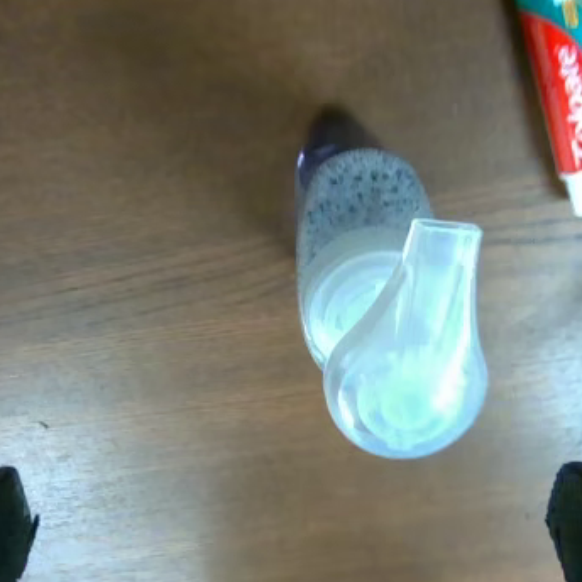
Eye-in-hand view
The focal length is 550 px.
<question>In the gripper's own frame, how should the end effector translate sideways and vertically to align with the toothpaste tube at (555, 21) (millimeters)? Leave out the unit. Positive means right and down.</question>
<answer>(+106, -77)</answer>
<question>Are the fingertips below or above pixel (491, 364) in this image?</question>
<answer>below</answer>
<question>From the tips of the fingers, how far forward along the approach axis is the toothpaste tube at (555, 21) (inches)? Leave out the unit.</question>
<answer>7.0</answer>
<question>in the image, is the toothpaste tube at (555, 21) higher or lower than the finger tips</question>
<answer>higher</answer>
